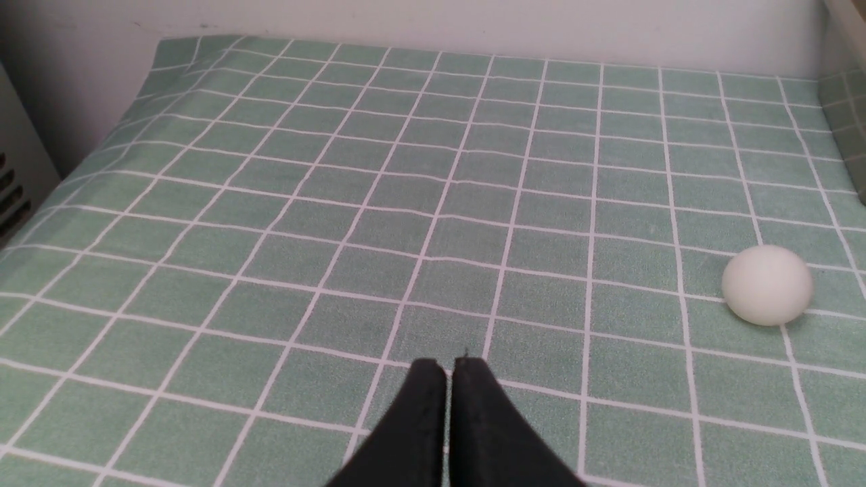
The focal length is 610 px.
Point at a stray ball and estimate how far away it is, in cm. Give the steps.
Location: (768, 285)
Edge pixels: (767, 245), (767, 326)
Apparent size = 326 - 245 = 81 px
True size: about 3.8 cm
Depth = focal length * true size / apparent size = 610 * 3.8 / 81 = 28.6 cm
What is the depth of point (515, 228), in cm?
34.9
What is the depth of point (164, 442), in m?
0.251
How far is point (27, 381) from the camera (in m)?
0.273
